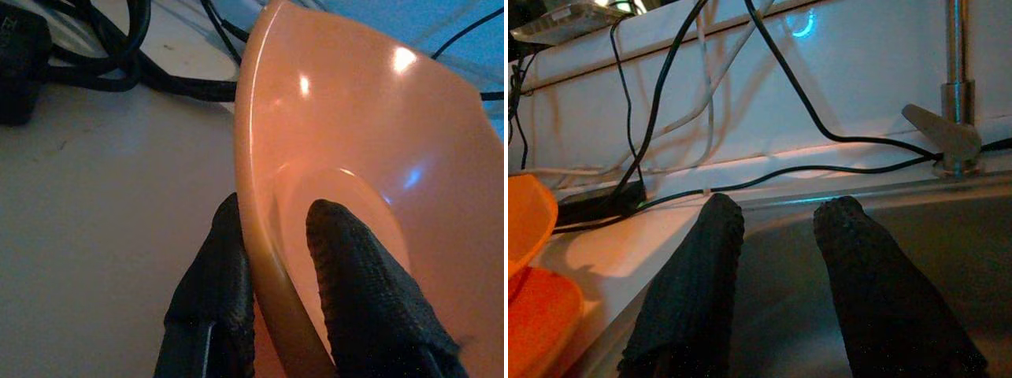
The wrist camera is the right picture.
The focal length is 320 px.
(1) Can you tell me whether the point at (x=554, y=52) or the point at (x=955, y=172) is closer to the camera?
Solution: Should be the point at (x=955, y=172).
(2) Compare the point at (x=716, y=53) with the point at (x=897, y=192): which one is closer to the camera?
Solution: The point at (x=897, y=192) is closer to the camera.
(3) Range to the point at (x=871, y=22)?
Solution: That's 324 millimetres.
